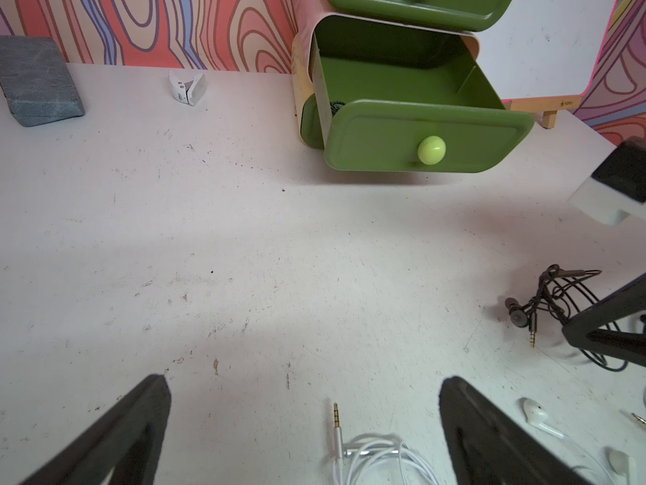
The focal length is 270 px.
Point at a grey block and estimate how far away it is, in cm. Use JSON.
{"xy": [28, 61], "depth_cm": 34.5}
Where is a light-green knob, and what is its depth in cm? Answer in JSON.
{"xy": [431, 150], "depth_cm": 24.5}
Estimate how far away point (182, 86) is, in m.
0.39
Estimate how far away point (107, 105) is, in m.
0.37
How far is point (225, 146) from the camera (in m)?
0.36
